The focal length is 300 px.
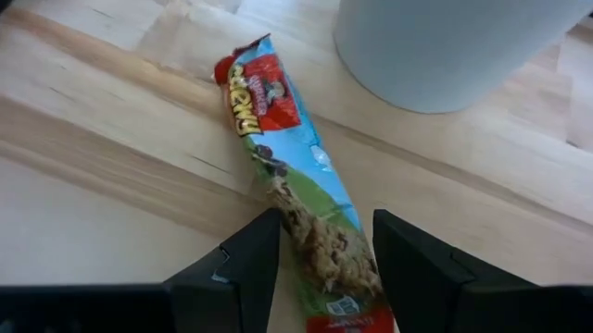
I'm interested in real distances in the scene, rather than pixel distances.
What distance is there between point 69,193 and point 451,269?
0.141 metres

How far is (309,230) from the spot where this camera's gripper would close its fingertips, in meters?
0.009

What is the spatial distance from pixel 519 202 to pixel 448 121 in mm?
50

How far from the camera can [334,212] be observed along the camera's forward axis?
0.351ft

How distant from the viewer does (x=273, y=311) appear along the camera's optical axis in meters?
0.116

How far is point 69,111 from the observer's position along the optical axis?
0.134 metres

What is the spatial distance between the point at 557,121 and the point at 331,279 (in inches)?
6.07

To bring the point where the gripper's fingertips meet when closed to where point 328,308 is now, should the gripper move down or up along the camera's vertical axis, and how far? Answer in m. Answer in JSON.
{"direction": "down", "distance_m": 0.028}

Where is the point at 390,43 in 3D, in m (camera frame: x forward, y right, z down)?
(0.123, 0.038, -0.052)

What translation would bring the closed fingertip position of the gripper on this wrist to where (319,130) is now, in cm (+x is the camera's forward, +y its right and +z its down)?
(3.4, -0.1, -3.7)

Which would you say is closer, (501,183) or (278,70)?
(278,70)

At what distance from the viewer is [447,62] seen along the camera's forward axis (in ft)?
0.396

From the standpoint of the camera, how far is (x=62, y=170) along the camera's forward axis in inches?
4.93

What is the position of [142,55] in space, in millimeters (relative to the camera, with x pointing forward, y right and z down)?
(147, -78, -57)

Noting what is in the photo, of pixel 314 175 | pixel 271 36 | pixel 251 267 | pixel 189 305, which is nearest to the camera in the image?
pixel 189 305

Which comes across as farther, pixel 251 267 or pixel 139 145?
pixel 139 145

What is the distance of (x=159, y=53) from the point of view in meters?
0.149

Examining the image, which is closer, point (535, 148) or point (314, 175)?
point (314, 175)

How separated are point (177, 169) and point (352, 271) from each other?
8.4 centimetres

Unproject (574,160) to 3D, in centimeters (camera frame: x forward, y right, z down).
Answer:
(15.2, 14.1, -0.5)

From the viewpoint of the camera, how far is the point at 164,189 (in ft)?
0.417

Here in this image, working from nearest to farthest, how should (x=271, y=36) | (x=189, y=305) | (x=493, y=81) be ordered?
(x=189, y=305) < (x=493, y=81) < (x=271, y=36)

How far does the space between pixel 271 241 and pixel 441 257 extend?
44mm

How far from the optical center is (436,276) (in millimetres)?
64

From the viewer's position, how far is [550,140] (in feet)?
0.508

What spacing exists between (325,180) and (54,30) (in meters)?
0.154

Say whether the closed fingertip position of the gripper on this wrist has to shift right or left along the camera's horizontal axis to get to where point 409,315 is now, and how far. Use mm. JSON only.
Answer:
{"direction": "right", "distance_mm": 18}
